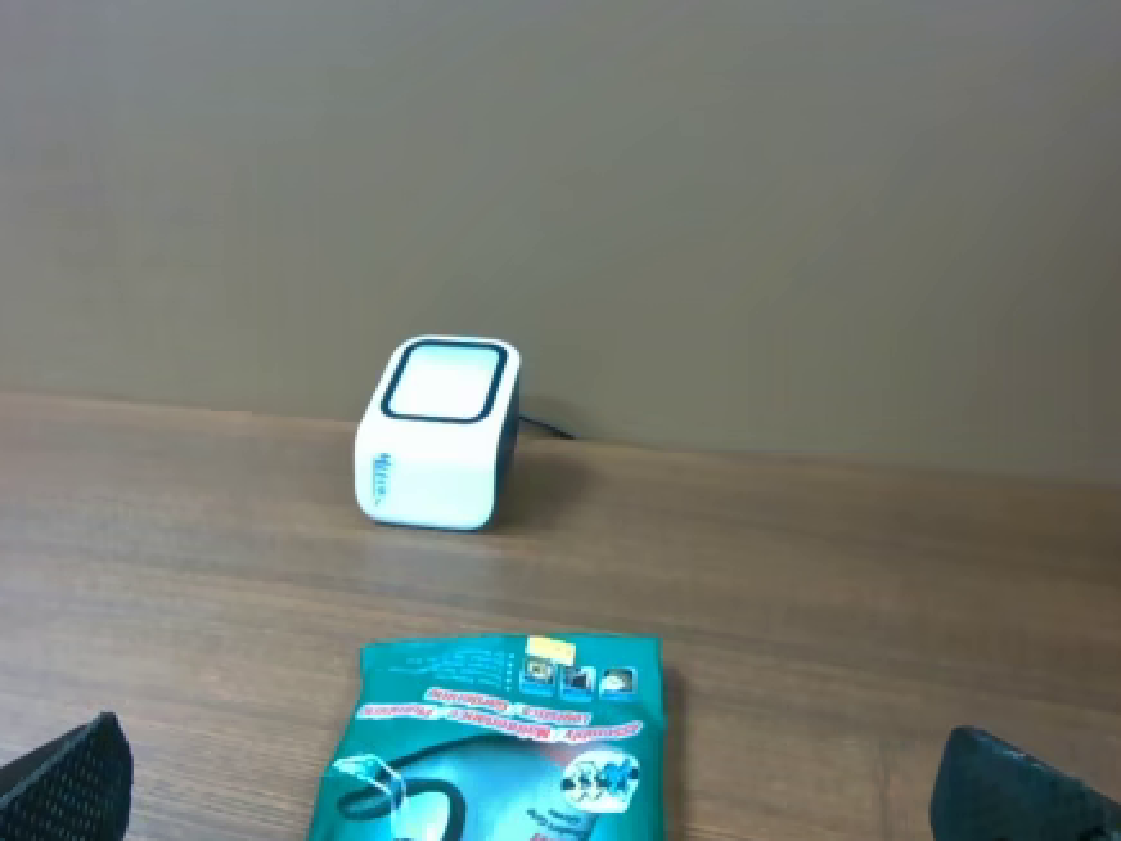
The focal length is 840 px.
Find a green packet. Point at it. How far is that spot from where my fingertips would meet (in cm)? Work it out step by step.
Where the fingertips would meet: at (530, 766), depth ≈ 9.5 cm
Green packet: at (492, 808), depth ≈ 29.9 cm
Ahead = object depth − fingertip depth = 29.9 − 9.5 = 20.4 cm
Right of the fingertips ≈ -1.4 cm
Down from the fingertips ≈ 9.0 cm
Total distance = √(ahead² + right² + down²) = √(20.4² + (-1.4)² + 9.0²) = 22.3 cm
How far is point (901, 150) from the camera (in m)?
0.516
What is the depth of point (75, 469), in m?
0.596
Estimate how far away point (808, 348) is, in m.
0.582
